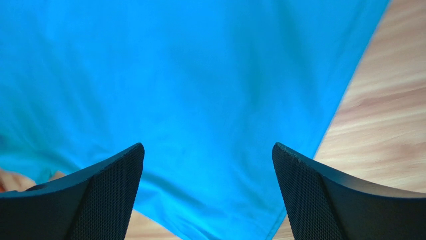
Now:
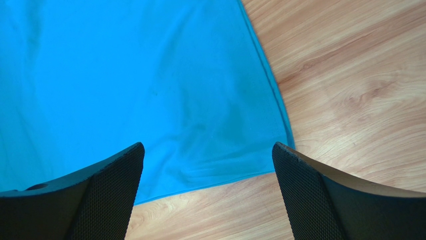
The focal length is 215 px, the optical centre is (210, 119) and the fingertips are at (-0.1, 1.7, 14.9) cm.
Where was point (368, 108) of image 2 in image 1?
[421, 157]
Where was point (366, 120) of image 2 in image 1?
[416, 168]
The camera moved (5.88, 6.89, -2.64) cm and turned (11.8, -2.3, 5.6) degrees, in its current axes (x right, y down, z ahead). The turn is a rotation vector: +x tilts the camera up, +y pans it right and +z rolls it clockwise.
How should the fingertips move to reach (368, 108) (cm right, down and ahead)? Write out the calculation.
Match in image 1: (421, 157)
Lens distortion: small
Without the rotation = (421, 157) rotated by (-11.8, 2.3, -5.6) degrees = (456, 184)
Parallax in x = 456 - 368 = 88 px
Pixels from centre = 456 - 210 = 246 px
Depth = (focal length · move right - pixels from centre · move ahead) / parallax = (215 · 5.88 - 246 · (-2.64)) / 88 = (1264.2 - (-649.44)) / 88 = 1913.64 / 88 = 21.7 cm
Right of the camera ≈ 16.1 cm
Down from the camera ≈ -1.1 cm
From the fingertips = (right, down, depth) - fingertips = (16.1, -1.1, 21.7) - (-0.1, 1.7, 14.9) = (16.2, -2.8, 6.8) cm
Between the fingers? no
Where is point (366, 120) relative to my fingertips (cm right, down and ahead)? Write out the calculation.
Match in image 1: (416, 168)
Lens distortion: small
Without the rotation = (416, 168) rotated by (-11.8, 2.3, -5.6) degrees = (454, 197)
Parallax in x = 454 - 366 = 88 px
Pixels from centre = 454 - 210 = 244 px
Depth = (focal length · move right - pixels from centre · move ahead) / parallax = (215 · 5.88 - 244 · (-2.64)) / 88 = (1264.2 - (-644.16)) / 88 = 1908.36 / 88 = 21.7 cm
Right of the camera ≈ 16.0 cm
Down from the camera ≈ 0.1 cm
From the fingertips = (right, down, depth) - fingertips = (16.0, 0.1, 21.7) - (-0.1, 1.7, 14.9) = (16.1, -1.6, 6.8) cm
Between the fingers? no
